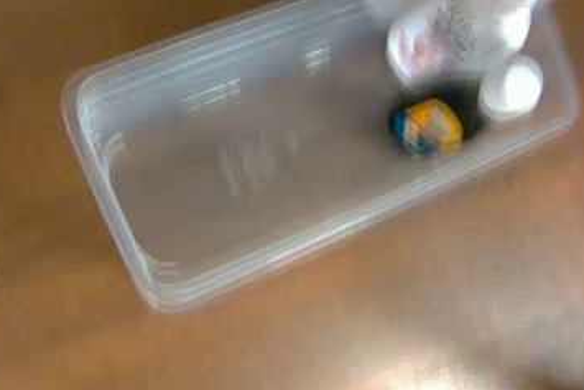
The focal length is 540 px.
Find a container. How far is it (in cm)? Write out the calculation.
Location: (244, 167)
Endpoints: (278, 3), (375, 221)
Apparent size = √((375 - 278)² + (221 - 3)²) = 239 px
Actual size ≈ 18.5 cm
Distance = focal length × actual size / apparent size = 540 × 18.5 / 239 = 41.8 cm
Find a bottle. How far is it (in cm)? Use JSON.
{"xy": [461, 32], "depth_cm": 35.3}
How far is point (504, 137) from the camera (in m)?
0.457
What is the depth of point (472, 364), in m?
0.443
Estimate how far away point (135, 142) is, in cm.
38.0
